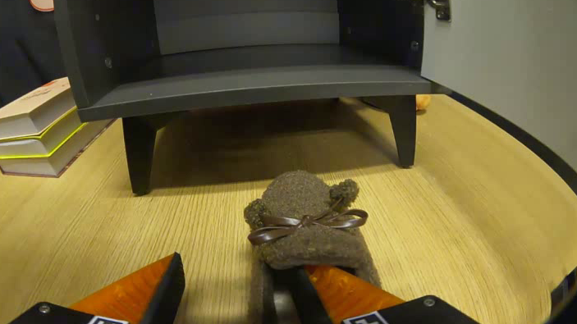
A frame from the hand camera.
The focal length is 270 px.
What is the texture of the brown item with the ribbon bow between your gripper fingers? Fuzzy
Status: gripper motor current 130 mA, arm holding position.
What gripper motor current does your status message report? The status message reports a gripper motor current of 130 mA.
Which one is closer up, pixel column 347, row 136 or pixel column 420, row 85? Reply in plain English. I'd say pixel column 420, row 85.
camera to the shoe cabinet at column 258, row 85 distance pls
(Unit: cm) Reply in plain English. 21 centimetres.
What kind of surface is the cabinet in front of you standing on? It is standing on a light, wood-grained surface.
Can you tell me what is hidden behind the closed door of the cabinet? The cabinet door is actually open, and the part of the inside that I can see looks empty.
